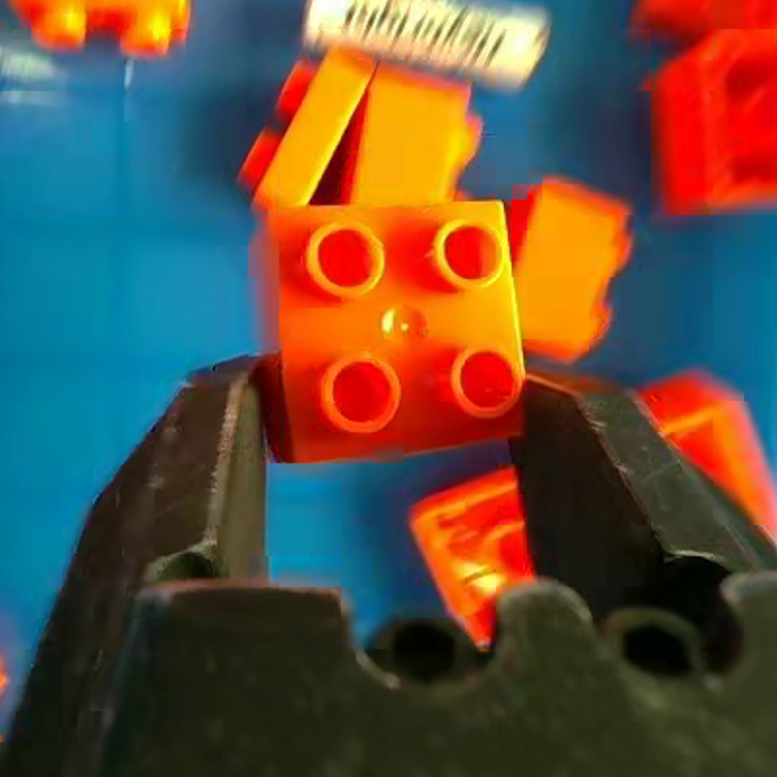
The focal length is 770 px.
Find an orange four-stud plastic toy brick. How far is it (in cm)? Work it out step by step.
Position in the image: (400, 310)
Edges: (391, 207), (404, 453)
Size in pixels = sqrt((404 - 391)^2 + (453 - 207)^2) = 246 px
Actual size ≈ 3.3 cm
Distance from the camera = focal length * actual size / size in pixels = 770 * 3.3 / 246 = 10.3 cm
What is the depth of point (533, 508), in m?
0.10
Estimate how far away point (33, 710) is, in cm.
6.3
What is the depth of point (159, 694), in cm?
5.5
